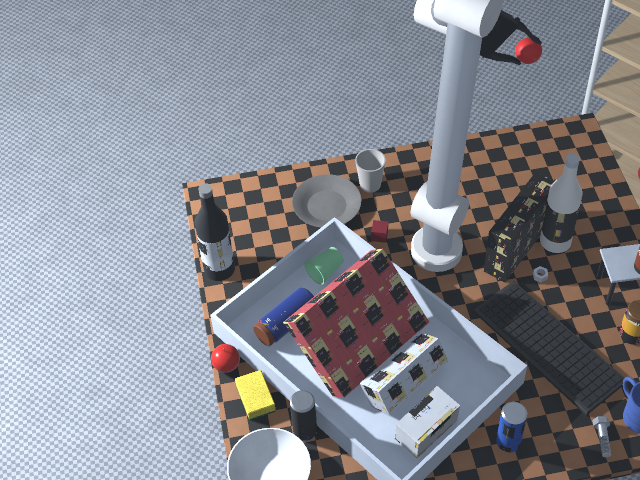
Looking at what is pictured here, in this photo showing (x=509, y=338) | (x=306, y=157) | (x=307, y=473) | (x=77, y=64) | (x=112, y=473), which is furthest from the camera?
(x=77, y=64)

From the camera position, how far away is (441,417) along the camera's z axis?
7.935 feet

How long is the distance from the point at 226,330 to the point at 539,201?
0.79m

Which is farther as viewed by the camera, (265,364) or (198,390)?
(198,390)

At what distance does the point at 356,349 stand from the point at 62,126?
6.954 feet

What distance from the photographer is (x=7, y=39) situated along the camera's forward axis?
4.54 meters

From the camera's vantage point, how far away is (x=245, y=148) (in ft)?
13.57

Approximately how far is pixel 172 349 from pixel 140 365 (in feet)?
0.37

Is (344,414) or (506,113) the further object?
(506,113)

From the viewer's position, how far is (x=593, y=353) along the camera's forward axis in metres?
2.57

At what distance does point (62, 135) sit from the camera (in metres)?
4.21

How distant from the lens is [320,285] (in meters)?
2.73

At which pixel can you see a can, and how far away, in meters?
[303, 415], 2.385 meters

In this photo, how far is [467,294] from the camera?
8.860 feet

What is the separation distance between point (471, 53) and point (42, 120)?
2401 mm

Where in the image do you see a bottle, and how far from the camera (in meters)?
[562, 208], 2.634 meters

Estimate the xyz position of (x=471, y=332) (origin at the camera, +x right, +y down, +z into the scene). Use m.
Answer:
(0.343, 0.209, 2.571)

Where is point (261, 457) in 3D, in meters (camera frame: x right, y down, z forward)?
(-0.126, 0.469, 2.453)

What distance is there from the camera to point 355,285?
2.52 meters
